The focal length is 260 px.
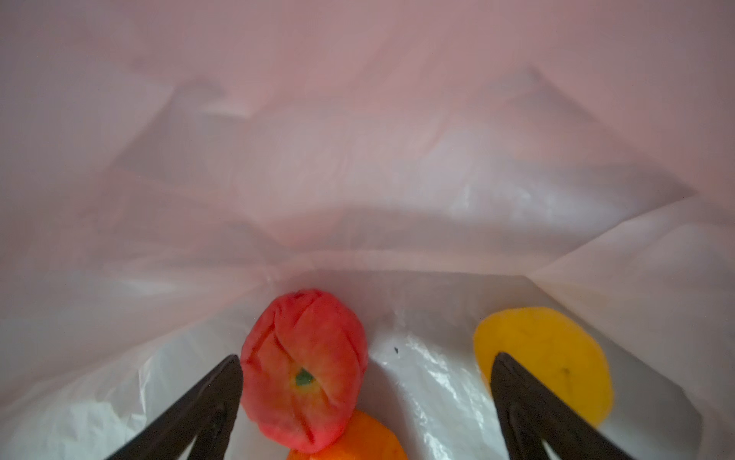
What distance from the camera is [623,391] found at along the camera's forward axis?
133 millimetres

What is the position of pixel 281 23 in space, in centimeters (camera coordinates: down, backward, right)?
(-19.7, -26.9, -8.5)

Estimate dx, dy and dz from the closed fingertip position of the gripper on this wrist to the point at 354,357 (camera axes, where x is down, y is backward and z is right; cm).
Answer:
(1.5, -4.4, -0.5)

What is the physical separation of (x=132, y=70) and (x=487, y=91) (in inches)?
16.81

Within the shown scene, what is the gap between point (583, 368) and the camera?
0.116m

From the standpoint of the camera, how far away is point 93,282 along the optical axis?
10.42 inches

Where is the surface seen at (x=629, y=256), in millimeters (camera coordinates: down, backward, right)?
(16, -144, 149)

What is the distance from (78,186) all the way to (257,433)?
35.0cm

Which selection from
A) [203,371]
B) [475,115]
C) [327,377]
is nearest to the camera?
[327,377]

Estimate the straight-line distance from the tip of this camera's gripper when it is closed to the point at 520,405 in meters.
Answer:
0.050

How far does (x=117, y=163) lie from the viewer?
0.976 ft

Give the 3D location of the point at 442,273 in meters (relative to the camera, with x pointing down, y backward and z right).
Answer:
(0.029, -0.170, 0.053)

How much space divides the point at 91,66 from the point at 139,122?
159 mm

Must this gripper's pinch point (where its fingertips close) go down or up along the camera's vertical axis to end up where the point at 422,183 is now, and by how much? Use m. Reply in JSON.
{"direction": "up", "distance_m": 0.080}

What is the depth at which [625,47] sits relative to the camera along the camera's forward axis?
0.166 meters

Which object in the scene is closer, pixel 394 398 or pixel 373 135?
pixel 394 398

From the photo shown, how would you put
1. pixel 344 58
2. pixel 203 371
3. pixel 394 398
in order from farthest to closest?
pixel 344 58 → pixel 203 371 → pixel 394 398

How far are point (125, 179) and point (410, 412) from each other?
1.169 ft

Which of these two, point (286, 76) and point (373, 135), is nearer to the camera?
point (373, 135)

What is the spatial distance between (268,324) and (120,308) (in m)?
0.209

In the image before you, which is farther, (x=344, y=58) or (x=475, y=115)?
(x=344, y=58)

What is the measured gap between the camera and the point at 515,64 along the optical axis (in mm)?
186

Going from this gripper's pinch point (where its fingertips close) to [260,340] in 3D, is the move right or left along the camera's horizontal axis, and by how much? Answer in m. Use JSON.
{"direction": "left", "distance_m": 0.056}

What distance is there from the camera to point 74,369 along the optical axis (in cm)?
24.8

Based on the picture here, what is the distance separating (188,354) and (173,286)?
0.059 meters

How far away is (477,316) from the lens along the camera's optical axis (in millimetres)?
159

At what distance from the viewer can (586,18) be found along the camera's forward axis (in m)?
0.178
